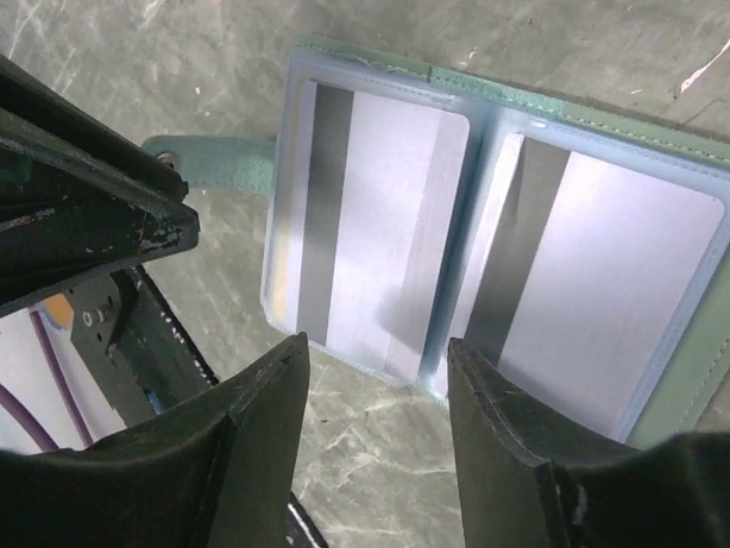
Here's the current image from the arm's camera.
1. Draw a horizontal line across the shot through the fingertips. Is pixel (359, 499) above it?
No.
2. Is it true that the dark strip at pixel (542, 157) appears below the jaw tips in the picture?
No.
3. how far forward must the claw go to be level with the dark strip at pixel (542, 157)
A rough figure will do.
26 millimetres.
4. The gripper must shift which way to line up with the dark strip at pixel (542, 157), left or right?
Right.
